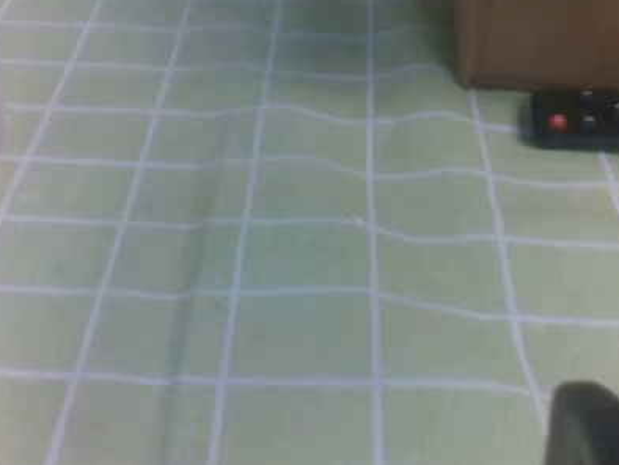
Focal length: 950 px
Tell me the distance from the viewpoint to the spot at (242, 76). In millimetres, please.
442 mm.
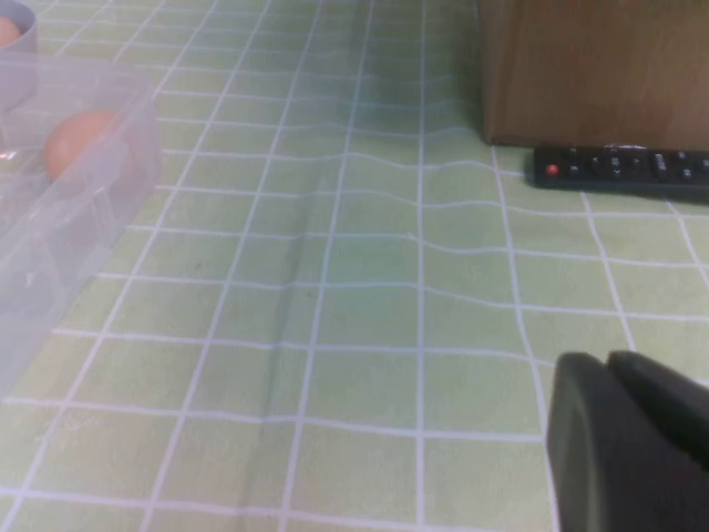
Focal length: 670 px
Tell me the distance from the viewpoint to the black remote at pixel (619, 170). In millimetres, please.
394 mm.
